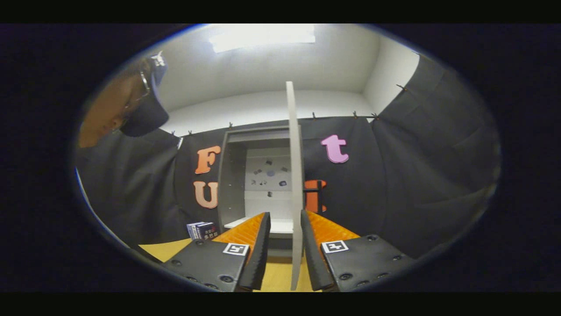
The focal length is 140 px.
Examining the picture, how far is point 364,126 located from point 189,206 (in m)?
1.826

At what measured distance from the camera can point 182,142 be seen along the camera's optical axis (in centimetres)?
131.1

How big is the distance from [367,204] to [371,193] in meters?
0.105

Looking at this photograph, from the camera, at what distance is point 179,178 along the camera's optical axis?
1.168 m

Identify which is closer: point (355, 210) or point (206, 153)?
point (355, 210)

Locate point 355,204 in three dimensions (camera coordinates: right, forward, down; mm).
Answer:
(507, 894, 333)

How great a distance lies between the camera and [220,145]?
121.4 cm

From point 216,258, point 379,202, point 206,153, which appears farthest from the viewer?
point 206,153

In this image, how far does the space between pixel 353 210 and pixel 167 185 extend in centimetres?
168.7

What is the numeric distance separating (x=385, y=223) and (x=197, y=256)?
120.1cm

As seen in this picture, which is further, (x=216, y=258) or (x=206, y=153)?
(x=206, y=153)

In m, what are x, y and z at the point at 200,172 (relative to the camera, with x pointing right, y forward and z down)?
(-0.757, 1.157, 0.089)

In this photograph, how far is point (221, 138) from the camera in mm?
1244

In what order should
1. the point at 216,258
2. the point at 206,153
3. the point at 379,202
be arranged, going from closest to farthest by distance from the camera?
the point at 216,258 → the point at 379,202 → the point at 206,153

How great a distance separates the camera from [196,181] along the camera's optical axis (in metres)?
1.144

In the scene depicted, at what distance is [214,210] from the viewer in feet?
3.414

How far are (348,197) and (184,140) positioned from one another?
1.723 m

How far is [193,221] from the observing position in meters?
1.040

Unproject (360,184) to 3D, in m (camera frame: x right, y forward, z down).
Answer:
(0.568, 0.942, 0.172)

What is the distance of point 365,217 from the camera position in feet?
2.784

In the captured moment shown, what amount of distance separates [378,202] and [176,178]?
1.835m

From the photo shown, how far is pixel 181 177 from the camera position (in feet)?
3.847
